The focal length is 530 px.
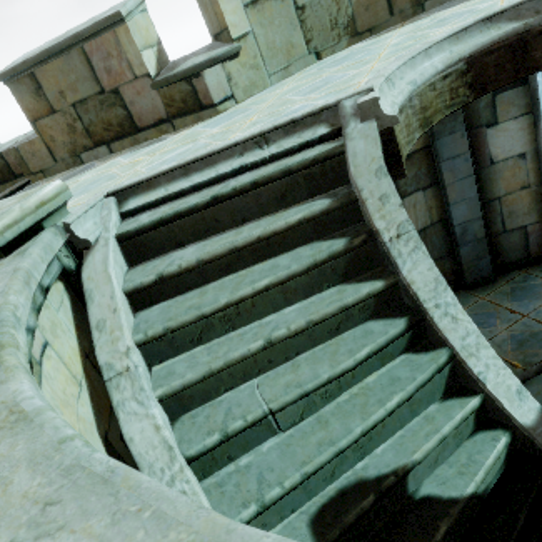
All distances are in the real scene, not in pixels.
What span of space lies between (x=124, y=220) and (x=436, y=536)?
141 inches

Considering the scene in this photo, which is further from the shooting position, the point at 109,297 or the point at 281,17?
the point at 281,17

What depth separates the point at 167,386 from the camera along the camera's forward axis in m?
3.77

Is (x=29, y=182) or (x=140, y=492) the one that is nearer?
(x=140, y=492)

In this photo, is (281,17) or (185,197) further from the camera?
(281,17)

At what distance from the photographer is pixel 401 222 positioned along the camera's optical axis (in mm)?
4013

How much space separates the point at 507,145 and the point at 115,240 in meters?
6.65

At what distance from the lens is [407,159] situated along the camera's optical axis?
28.3 feet

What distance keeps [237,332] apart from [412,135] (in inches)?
97.8

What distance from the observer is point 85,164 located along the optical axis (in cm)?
810

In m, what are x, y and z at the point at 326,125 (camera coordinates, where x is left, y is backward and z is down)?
(-0.44, -4.48, -1.13)

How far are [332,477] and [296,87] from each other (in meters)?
4.66

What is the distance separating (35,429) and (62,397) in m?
1.85

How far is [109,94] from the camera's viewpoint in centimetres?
743

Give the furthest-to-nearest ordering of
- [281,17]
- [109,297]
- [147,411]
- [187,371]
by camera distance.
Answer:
[281,17]
[109,297]
[187,371]
[147,411]

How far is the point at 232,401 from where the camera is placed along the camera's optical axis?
12.5 ft

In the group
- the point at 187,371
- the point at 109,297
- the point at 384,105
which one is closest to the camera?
the point at 187,371

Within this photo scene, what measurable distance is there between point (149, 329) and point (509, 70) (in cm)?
432

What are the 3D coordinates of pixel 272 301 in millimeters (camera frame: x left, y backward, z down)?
(-13, -4120, 252)

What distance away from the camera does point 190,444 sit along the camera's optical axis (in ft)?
11.6

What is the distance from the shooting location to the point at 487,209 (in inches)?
357

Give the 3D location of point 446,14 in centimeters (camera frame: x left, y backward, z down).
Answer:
(-213, -692, -306)

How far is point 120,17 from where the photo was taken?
267 inches
